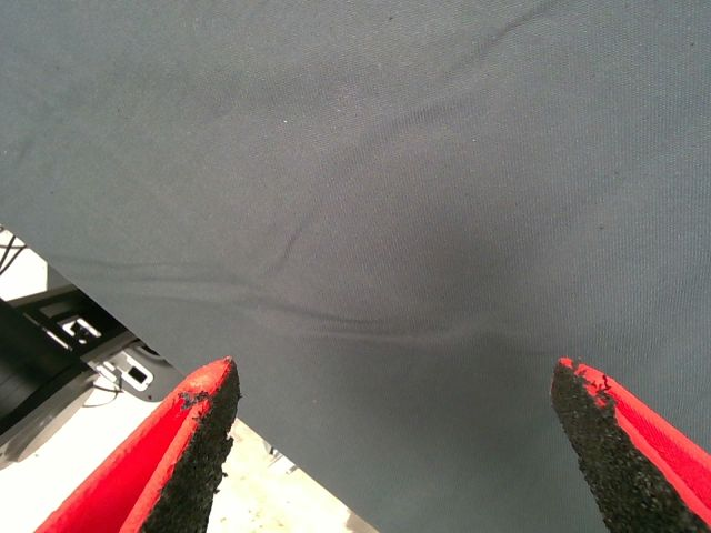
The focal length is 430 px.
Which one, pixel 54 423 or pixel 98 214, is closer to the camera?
pixel 98 214

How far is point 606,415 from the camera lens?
76 millimetres

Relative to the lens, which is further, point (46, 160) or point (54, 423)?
point (54, 423)

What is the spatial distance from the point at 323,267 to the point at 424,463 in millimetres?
114

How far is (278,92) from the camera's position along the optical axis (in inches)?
6.74

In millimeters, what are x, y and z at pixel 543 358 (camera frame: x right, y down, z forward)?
(83, 38, 192)

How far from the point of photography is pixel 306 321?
0.202m

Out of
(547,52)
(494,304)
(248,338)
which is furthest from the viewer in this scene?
(248,338)

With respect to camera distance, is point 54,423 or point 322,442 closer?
point 322,442

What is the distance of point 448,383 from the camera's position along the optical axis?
0.662ft

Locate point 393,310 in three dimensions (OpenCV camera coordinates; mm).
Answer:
(15, 16, 194)

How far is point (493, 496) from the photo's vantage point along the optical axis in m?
0.218

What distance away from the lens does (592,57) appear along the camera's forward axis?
15.4 cm

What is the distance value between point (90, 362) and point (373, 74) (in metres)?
0.571

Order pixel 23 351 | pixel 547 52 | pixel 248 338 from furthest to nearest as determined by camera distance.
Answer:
pixel 23 351, pixel 248 338, pixel 547 52

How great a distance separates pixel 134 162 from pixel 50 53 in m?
0.053

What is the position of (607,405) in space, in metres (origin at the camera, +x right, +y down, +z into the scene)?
(0.045, 0.024, 0.077)

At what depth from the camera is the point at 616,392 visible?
79 mm

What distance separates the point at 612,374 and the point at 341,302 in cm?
12.6

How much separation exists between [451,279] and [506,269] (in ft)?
0.076

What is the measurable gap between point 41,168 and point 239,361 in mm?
127

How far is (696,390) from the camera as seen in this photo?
0.616 ft

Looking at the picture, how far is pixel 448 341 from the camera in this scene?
19.5 centimetres
